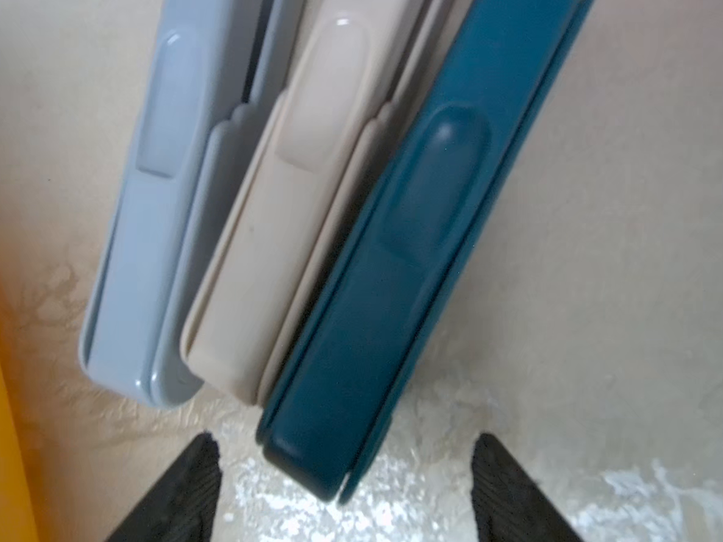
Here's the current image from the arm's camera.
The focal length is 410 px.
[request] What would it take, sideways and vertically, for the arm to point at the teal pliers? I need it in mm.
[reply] 20 millimetres to the right, 53 millimetres up
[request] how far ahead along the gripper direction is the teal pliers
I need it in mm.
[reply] 22 millimetres
